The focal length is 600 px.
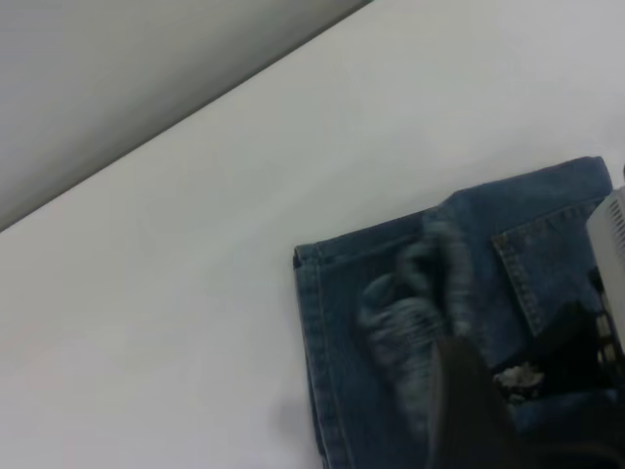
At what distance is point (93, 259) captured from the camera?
503 mm

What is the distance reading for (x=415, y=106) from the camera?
520 mm

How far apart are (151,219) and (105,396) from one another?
0.487 ft

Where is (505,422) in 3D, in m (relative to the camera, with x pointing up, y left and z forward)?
(-0.028, -0.028, 0.092)

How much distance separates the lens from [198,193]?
0.516 meters

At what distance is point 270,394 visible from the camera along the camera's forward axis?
448 mm

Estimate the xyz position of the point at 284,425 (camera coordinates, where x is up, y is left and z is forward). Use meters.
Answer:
(-0.135, 0.025, 0.439)

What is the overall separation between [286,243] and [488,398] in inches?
15.77

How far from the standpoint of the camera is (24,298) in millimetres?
495

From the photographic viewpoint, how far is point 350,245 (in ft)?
1.584

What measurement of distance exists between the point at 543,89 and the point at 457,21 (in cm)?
10.5

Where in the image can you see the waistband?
(420,304)

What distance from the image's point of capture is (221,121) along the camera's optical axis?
21.26 inches

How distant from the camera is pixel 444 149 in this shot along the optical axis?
499 millimetres

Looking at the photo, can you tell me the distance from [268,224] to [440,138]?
6.38 inches
